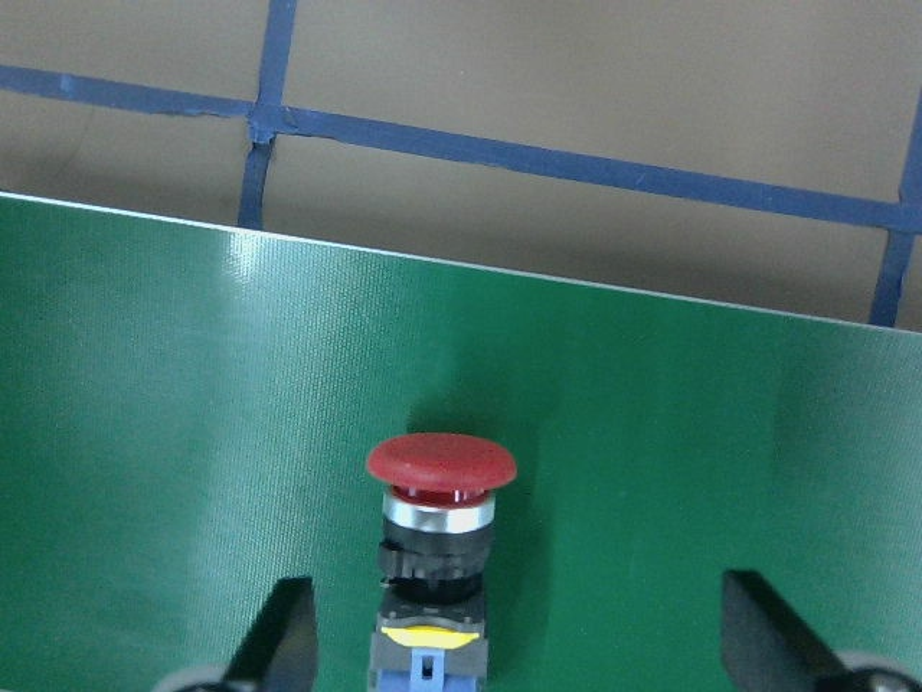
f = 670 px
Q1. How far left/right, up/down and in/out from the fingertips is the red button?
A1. 2.1 cm left; 2.6 cm up; 1.9 cm forward.

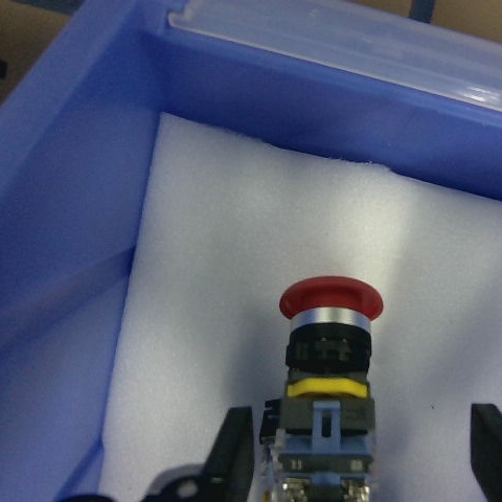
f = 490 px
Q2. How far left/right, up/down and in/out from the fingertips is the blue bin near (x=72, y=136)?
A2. 7.3 cm left; 9.0 cm up; 3.3 cm back.

